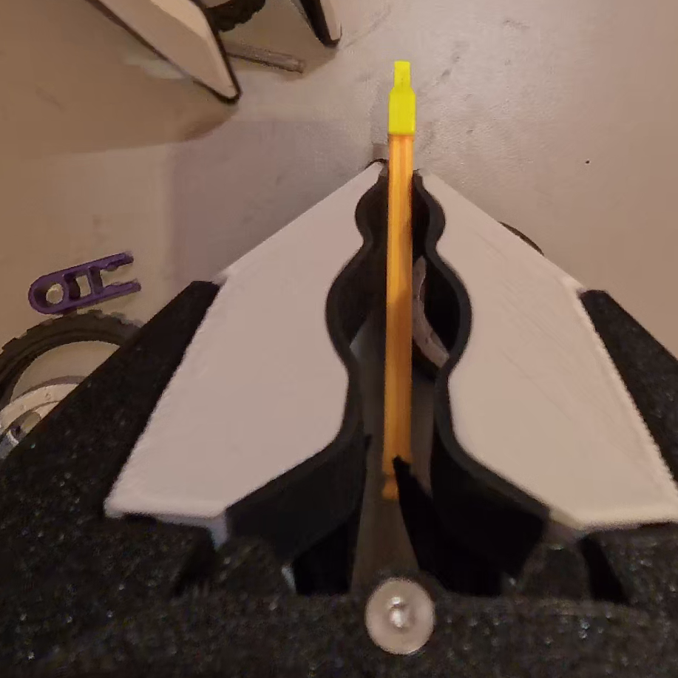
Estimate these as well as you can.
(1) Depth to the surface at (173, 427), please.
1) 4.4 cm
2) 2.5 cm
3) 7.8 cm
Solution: 3
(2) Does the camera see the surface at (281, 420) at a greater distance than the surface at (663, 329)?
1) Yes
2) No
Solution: 2
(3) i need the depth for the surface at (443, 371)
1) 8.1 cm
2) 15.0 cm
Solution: 1
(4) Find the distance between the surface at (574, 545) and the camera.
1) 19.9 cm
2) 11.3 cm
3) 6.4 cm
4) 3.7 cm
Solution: 3
